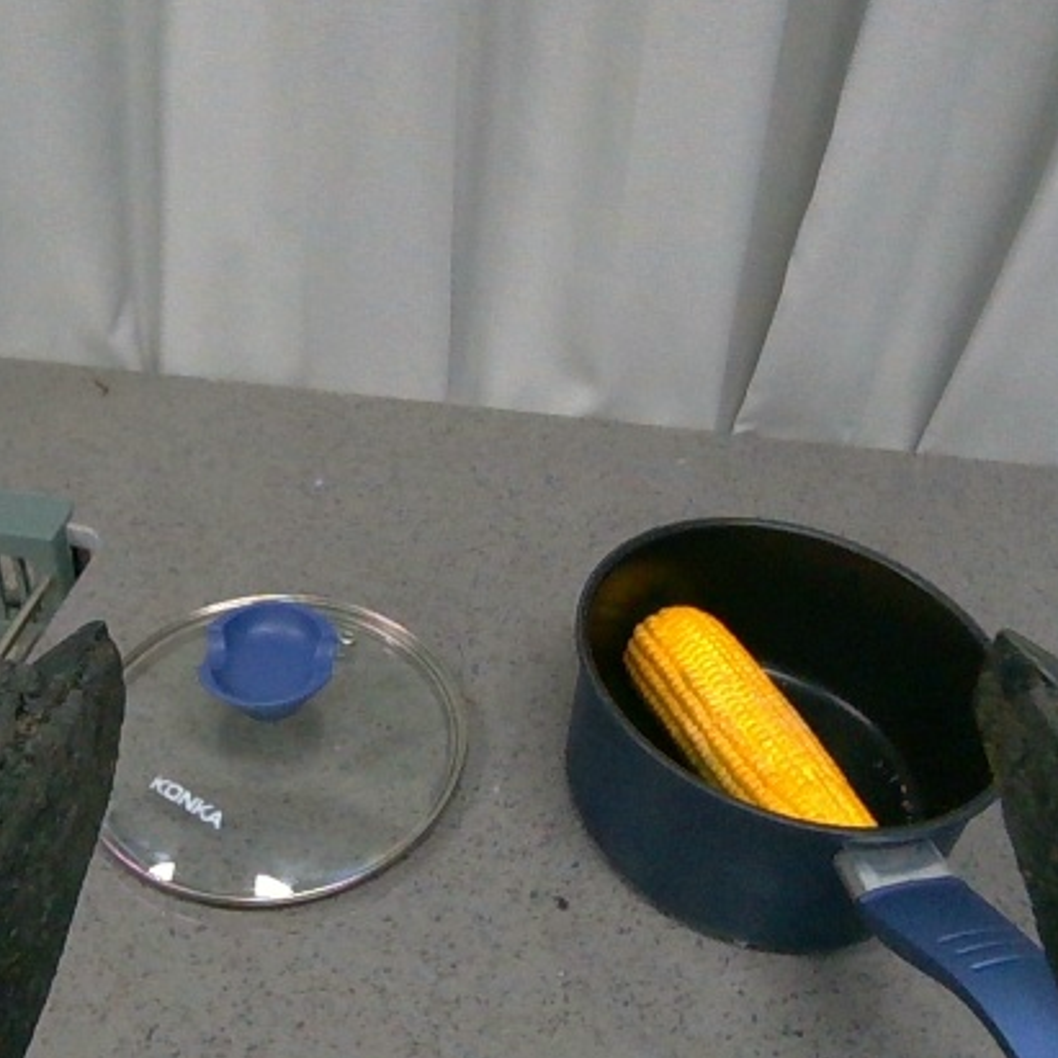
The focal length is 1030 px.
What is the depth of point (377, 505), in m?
0.617
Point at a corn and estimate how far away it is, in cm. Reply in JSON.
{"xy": [742, 734], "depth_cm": 40.6}
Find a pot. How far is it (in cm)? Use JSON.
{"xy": [863, 644], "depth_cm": 46.6}
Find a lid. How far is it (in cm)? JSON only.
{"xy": [289, 755], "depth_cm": 45.2}
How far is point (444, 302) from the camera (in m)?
0.680
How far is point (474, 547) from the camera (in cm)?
58.9
